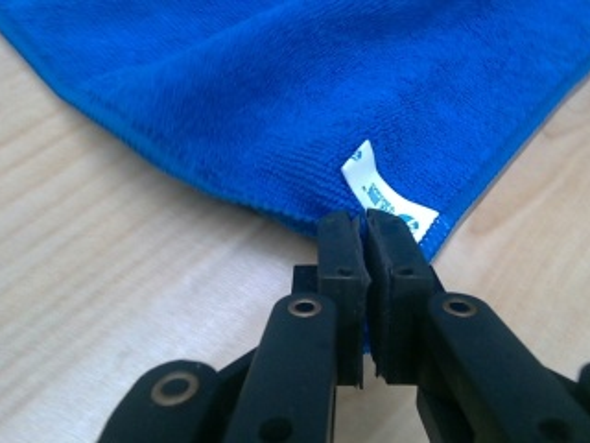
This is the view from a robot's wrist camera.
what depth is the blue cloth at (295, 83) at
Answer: Approx. 13.2 centimeters
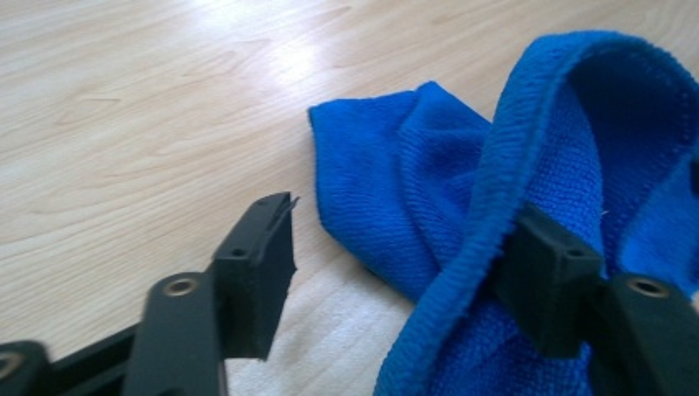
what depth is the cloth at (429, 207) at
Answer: Approx. 13.4 centimeters
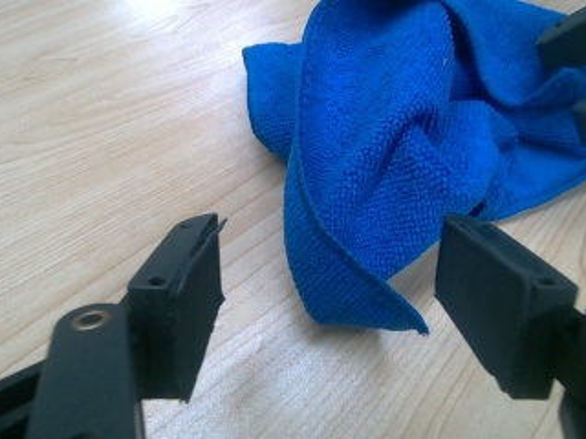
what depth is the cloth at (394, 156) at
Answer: Approx. 11.2 centimeters
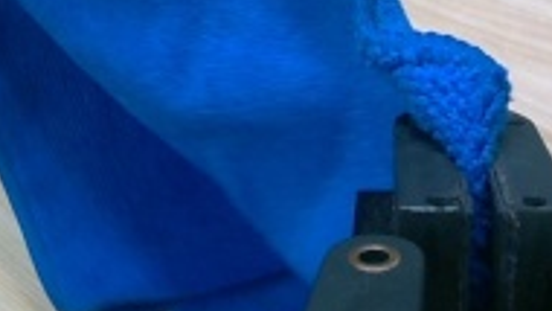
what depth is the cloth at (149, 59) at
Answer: Approx. 18.7 centimeters
